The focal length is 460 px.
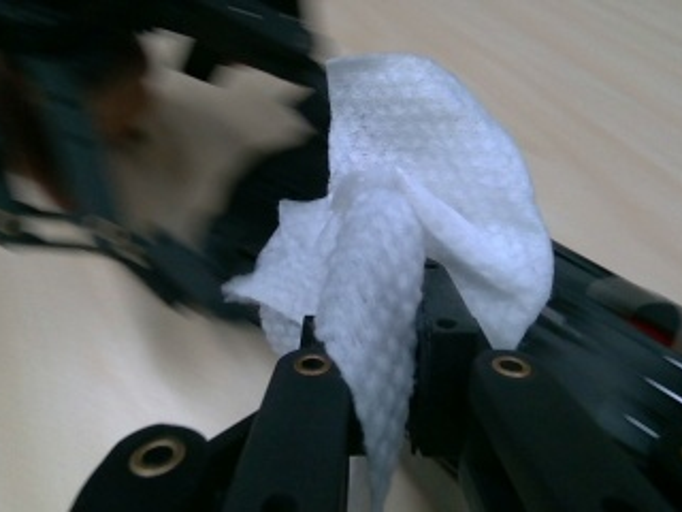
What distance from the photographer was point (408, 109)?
0.09 m

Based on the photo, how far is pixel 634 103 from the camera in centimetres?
20.9

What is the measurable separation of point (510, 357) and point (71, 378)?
140mm

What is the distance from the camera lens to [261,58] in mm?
139

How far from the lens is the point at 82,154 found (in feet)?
0.36

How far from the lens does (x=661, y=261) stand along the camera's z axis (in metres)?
0.16

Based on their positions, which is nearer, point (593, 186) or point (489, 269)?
point (489, 269)

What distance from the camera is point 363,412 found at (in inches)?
2.74

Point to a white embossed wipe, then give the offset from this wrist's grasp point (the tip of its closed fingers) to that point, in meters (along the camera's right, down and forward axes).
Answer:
(420, 246), offset (0.007, -0.008, -0.023)

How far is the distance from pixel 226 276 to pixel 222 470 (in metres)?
0.06

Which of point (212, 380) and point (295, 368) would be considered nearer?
point (295, 368)

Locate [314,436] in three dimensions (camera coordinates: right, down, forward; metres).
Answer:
(-0.003, 0.021, 0.055)

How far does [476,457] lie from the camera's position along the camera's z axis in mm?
67

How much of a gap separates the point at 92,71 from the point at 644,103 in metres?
0.22

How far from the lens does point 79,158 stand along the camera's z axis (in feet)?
0.36

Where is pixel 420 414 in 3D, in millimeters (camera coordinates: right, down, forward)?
(13, 26, 76)

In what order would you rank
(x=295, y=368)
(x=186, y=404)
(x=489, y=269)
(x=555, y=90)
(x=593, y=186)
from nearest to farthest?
(x=295, y=368) < (x=489, y=269) < (x=186, y=404) < (x=593, y=186) < (x=555, y=90)

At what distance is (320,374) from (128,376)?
0.352ft
